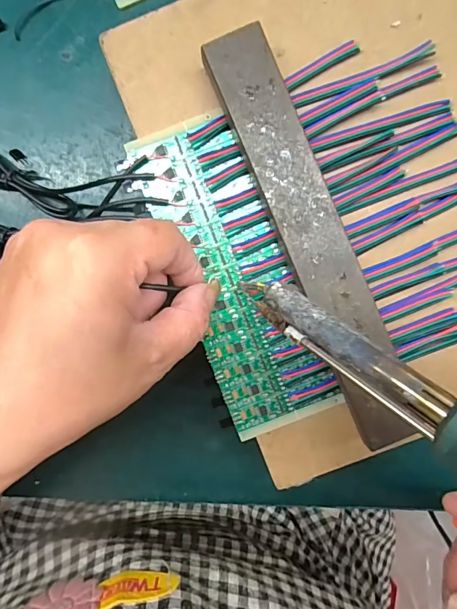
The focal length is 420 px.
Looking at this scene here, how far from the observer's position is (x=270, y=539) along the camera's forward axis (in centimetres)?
29.8

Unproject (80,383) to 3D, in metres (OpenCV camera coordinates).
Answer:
(-0.053, 0.028, 0.151)

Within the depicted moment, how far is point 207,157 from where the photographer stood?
21.8 cm

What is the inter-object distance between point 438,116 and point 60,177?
21.4 centimetres

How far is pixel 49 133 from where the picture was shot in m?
0.256

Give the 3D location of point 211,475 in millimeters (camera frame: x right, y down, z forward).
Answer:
(-11, 107, 265)

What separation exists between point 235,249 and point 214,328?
0.043m

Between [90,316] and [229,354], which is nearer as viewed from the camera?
[90,316]

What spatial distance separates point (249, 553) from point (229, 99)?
9.86 inches

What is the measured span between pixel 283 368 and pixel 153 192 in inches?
4.51

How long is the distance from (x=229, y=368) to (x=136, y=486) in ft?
0.359

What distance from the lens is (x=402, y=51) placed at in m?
0.213

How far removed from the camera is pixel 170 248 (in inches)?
7.00

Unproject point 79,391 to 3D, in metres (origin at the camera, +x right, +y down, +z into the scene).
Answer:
(-0.054, 0.031, 0.152)

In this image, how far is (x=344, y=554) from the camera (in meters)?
0.337

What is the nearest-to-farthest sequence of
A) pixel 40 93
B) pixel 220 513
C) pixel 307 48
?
pixel 307 48 → pixel 40 93 → pixel 220 513

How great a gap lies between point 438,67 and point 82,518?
0.349 m

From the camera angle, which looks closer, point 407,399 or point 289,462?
point 407,399

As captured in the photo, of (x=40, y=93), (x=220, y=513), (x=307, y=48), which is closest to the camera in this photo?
(x=307, y=48)

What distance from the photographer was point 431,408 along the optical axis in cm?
14.1

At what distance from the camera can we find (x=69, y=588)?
197 millimetres

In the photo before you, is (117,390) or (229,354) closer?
(117,390)

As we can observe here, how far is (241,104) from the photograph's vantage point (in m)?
0.199
